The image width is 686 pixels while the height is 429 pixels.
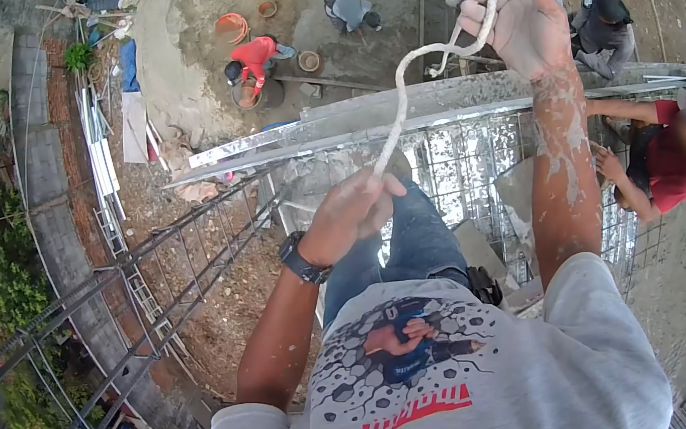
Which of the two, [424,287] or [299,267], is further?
[424,287]

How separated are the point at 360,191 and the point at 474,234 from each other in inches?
47.56

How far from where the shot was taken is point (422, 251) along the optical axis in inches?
24.26

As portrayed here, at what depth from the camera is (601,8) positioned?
902 millimetres

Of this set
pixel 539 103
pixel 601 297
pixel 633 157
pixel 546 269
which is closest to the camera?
pixel 601 297

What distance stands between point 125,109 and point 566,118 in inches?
234.10

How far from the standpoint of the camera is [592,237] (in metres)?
0.281

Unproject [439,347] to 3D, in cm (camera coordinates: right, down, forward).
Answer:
(9.7, 14.0, 28.9)

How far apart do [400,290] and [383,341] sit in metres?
0.188

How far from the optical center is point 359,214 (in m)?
0.328

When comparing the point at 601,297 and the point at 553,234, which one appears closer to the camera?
the point at 601,297

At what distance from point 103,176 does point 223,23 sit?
12.229 ft

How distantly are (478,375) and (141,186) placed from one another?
6.006m

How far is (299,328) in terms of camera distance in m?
0.377

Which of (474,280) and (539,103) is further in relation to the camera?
(474,280)

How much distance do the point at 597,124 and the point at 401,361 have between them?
1.598 meters

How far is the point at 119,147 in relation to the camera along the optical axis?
462.4cm

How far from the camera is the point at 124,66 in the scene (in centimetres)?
409.9

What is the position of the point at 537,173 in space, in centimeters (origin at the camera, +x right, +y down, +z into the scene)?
(23.5, -4.7, 31.9)

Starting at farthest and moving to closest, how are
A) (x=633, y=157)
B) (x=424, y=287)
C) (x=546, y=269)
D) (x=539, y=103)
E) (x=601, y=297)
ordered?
(x=633, y=157)
(x=424, y=287)
(x=546, y=269)
(x=539, y=103)
(x=601, y=297)

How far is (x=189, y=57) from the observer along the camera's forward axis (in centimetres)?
354.9

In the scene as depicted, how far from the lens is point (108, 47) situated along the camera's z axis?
13.020 ft

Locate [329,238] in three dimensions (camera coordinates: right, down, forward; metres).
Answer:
(-0.015, 0.026, 0.338)
